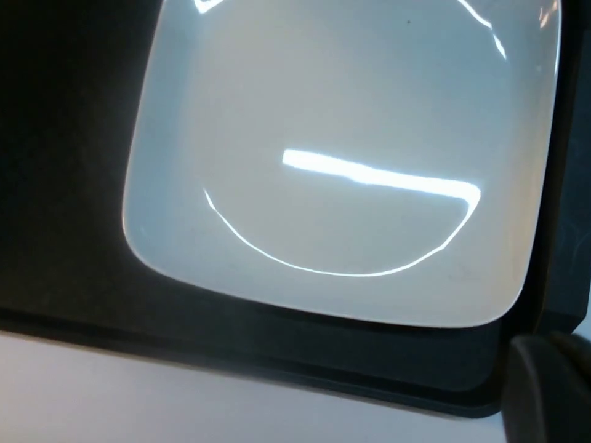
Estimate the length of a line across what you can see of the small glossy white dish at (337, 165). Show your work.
Real size ≈ 24.6 cm
Opposite edges: (135, 128), (544, 168)
Size in pixels = sqrt((544 - 135)^2 + (168 - 128)^2) = 411 px
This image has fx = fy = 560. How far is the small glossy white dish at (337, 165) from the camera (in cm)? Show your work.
Distance = focal length * real size / size in pixels = 560 * 24.6 / 411 = 33.5 cm
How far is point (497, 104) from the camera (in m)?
0.350
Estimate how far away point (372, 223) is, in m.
0.340
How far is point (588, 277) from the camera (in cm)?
32.0
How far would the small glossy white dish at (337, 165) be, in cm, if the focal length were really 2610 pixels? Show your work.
Distance = focal length * real size / size in pixels = 2610 * 24.6 / 411 = 156.2 cm
